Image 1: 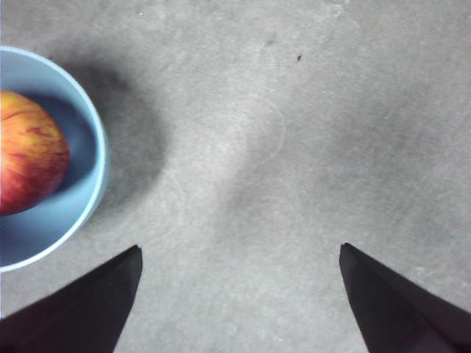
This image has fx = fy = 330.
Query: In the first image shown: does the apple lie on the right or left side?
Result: left
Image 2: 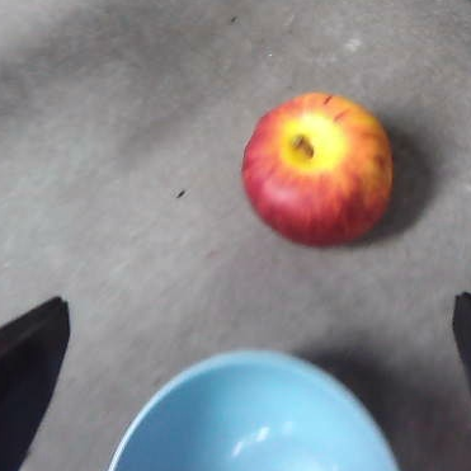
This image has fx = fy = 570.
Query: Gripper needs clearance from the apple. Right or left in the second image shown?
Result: left
